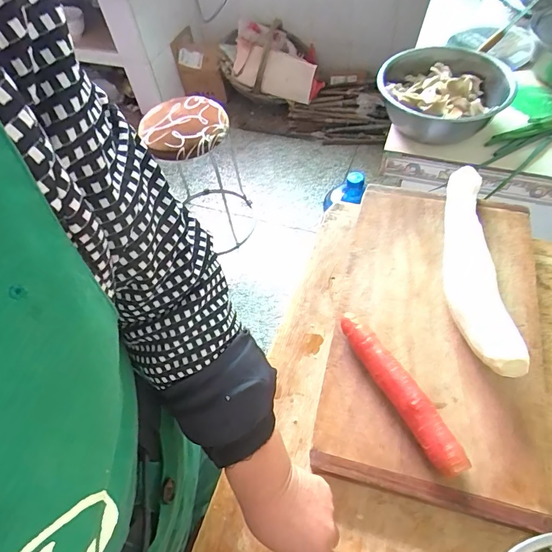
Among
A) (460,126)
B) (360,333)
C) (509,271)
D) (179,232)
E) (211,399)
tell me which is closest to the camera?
(179,232)

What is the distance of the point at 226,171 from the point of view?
1.863 metres

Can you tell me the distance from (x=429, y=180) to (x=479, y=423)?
0.626 metres

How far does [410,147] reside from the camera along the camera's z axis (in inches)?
35.01

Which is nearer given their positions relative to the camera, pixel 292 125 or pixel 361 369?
pixel 361 369

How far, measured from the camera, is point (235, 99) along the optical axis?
7.129ft

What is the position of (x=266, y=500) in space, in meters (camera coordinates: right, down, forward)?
(-0.008, 0.190, 0.338)

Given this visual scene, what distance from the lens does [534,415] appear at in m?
0.436

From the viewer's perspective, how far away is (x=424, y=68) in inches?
36.83

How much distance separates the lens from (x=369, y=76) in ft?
6.157

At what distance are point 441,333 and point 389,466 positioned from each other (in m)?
0.172

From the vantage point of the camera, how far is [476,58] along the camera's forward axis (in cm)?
90.6

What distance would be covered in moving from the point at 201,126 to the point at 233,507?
118.0 cm

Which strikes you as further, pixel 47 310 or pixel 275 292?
pixel 275 292

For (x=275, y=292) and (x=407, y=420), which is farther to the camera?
(x=275, y=292)

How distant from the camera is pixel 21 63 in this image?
0.148m

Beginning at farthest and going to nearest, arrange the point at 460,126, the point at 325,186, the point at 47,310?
1. the point at 325,186
2. the point at 460,126
3. the point at 47,310

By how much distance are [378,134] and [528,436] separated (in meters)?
1.647

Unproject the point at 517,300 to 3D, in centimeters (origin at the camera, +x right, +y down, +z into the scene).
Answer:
(30.9, 3.1, 50.8)

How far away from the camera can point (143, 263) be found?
0.250 m

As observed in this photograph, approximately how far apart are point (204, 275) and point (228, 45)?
2.130m

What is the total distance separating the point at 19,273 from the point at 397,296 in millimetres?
461

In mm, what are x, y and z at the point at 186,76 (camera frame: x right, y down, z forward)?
(-535, -1187, 2380)
